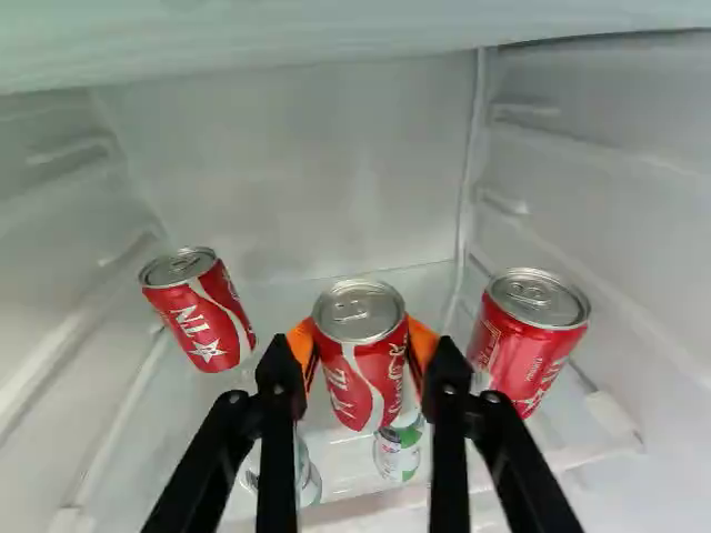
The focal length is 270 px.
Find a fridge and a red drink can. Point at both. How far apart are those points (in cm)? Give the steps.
Fridge: pixel (423, 147), depth ≈ 30.9 cm
Red drink can: pixel (359, 315), depth ≈ 15.2 cm
Offset in the image plane ≈ 18.9 cm
Depth offset = 30.9 - 15.2 = 15.7 cm
Distance = √(offset in the image plane² + depth offset²) = √(18.9² + 15.7²) = 24.6 cm
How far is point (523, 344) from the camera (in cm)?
15.0
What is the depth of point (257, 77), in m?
0.253
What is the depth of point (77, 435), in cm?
17.9
